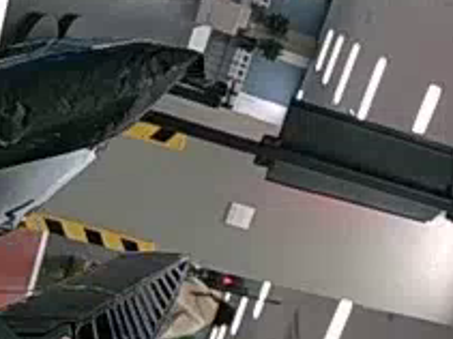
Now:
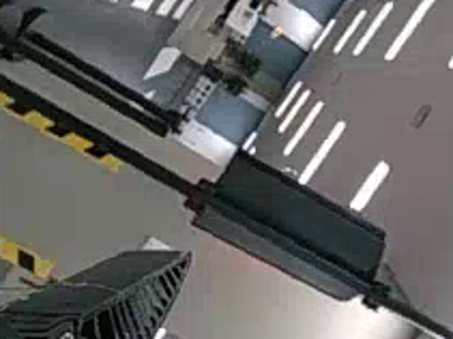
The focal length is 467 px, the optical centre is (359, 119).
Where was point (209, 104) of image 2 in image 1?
[251, 73]
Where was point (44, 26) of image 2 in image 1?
[78, 31]
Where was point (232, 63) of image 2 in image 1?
[262, 28]
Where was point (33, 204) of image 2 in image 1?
[121, 196]
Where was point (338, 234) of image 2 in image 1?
[408, 160]
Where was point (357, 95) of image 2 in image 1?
[391, 27]
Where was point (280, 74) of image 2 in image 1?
[309, 27]
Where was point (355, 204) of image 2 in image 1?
[417, 129]
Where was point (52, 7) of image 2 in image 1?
[81, 10]
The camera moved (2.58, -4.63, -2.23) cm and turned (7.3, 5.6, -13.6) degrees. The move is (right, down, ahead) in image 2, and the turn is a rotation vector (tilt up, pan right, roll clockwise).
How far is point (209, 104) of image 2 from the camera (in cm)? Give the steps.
Same point in image 1: (251, 73)
Lens distortion: small
With the camera's turn undone = (251, 73) rotated by (-7.3, -5.6, 13.6) degrees = (210, 102)
Disparity in y = 102 - 104 = -2 px, too small to triangulate
Depth by eye ≈ 899.3 cm
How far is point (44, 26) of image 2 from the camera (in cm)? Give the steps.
Same point in image 1: (78, 31)
Lens distortion: small
With the camera's turn undone = (78, 31) rotated by (-7.3, -5.6, 13.6) degrees = (44, 16)
Disparity in y = 16 - 26 = -10 px
Pixels from centre = 16 - 119 = -103 px
Depth = (focal length × move down - pixels from centre × move ahead) / disparity = (467 × (-4.63) - (-103) × (-2.23)) / (-10) = (-2162.21 - 229.69) / (-10) = -2391.9 / (-10) = 239.2 cm
